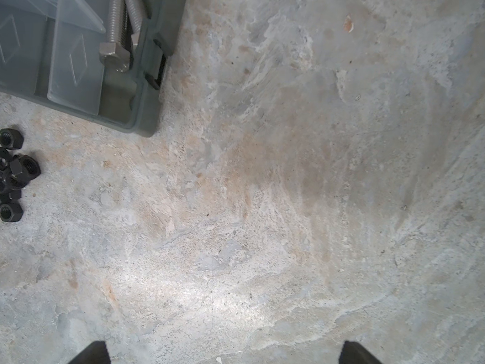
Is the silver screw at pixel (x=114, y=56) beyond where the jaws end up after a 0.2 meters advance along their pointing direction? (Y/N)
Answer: N
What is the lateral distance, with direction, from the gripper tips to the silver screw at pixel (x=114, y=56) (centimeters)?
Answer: 8.7 centimeters left
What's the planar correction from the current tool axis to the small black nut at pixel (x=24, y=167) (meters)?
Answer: 0.192 meters left, 0.024 meters up
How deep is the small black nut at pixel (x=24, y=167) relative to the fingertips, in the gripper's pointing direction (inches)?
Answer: about 6.8 inches
